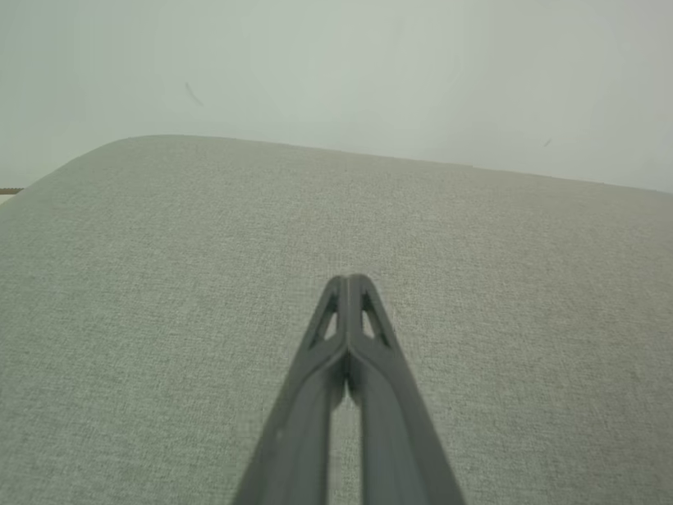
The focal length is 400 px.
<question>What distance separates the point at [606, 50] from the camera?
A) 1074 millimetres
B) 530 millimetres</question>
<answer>B</answer>
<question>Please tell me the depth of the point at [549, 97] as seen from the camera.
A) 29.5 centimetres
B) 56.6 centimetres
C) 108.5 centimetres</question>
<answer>B</answer>
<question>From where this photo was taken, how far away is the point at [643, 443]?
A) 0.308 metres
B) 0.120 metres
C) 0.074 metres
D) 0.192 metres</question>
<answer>D</answer>
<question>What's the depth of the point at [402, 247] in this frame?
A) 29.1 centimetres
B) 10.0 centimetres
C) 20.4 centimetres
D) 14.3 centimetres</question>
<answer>A</answer>
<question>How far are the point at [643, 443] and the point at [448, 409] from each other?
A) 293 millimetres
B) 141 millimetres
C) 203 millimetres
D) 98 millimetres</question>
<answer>D</answer>
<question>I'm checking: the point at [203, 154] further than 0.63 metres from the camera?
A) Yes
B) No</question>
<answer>B</answer>
